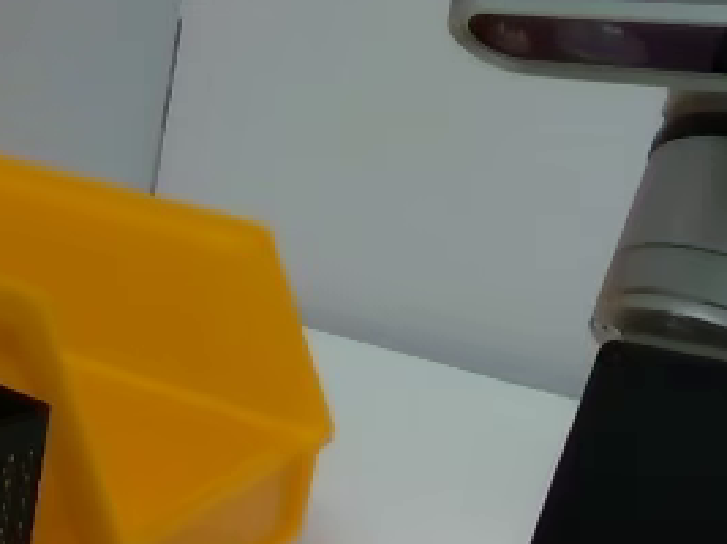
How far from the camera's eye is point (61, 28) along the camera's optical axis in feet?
2.607

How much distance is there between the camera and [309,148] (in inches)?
36.24

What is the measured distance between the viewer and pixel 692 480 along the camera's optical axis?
1.136ft

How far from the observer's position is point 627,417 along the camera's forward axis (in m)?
0.357

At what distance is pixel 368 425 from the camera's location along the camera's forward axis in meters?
0.766

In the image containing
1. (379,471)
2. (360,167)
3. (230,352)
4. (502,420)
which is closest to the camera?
(230,352)

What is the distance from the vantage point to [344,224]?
921mm

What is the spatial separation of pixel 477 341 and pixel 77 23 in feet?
0.911

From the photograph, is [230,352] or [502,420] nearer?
[230,352]

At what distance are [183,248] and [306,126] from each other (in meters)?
0.379

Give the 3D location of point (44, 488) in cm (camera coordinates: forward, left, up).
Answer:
(41.8, 8.0, -5.4)

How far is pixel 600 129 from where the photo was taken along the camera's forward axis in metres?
0.872

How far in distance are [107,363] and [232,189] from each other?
1.255 feet

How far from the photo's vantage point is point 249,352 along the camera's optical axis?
544mm

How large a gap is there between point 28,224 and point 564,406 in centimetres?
36.5

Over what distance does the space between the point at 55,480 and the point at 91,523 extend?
0.046ft

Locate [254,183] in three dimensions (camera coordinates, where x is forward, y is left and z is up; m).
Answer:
(0.933, 0.061, 0.050)

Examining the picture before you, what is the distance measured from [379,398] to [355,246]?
137 millimetres

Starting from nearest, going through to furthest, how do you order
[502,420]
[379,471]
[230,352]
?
[230,352] → [379,471] → [502,420]

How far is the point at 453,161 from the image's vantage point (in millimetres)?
898

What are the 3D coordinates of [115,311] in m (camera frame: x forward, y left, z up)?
(0.560, 0.084, -0.014)

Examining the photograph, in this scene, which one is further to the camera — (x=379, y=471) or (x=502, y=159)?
(x=502, y=159)
